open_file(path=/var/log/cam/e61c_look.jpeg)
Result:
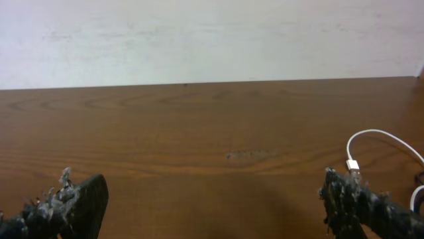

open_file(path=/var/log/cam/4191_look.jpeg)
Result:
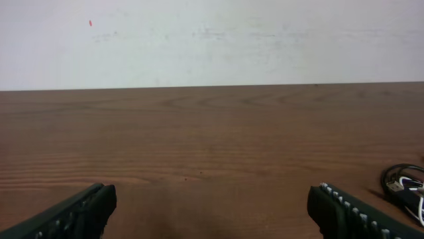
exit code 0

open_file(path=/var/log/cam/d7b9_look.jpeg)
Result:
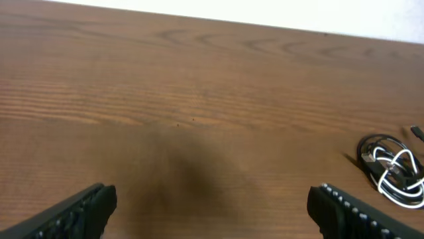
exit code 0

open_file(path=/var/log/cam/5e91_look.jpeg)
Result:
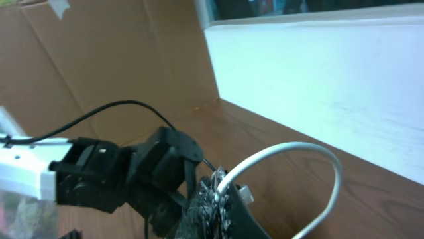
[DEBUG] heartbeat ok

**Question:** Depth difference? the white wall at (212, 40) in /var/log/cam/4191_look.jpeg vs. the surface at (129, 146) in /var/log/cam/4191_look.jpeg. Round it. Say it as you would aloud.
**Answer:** Seven inches.

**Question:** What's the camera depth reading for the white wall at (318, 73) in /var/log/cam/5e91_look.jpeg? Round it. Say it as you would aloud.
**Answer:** Twenty-three inches.

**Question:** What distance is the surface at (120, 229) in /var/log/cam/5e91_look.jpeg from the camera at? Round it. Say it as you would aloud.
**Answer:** Twenty-three inches.

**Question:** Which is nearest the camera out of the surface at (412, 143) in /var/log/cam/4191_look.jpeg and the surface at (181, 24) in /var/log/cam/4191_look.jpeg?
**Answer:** The surface at (412, 143) in /var/log/cam/4191_look.jpeg.

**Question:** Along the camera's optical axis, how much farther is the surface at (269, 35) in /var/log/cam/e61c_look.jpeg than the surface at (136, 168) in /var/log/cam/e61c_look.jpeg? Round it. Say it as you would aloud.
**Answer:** Seven inches.

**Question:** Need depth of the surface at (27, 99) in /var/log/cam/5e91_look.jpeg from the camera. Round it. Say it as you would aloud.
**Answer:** Twenty-nine inches.

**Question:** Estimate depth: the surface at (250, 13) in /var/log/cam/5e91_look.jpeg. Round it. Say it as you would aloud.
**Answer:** Thirty-two inches.

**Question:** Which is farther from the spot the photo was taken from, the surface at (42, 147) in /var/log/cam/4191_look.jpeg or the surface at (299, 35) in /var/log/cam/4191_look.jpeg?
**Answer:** The surface at (299, 35) in /var/log/cam/4191_look.jpeg.

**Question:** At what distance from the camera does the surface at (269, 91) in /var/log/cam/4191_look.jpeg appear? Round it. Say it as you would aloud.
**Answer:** Twenty-three inches.

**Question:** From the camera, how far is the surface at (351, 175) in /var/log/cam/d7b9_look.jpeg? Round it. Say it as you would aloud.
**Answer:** Thirteen inches.

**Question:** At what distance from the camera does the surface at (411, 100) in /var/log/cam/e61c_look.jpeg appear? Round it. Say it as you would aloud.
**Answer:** Nineteen inches.

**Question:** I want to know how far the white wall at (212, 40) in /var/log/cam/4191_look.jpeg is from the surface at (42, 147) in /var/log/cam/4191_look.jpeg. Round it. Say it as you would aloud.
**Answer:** Seventeen inches.

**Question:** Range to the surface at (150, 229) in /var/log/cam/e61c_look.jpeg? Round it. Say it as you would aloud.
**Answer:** Ten inches.

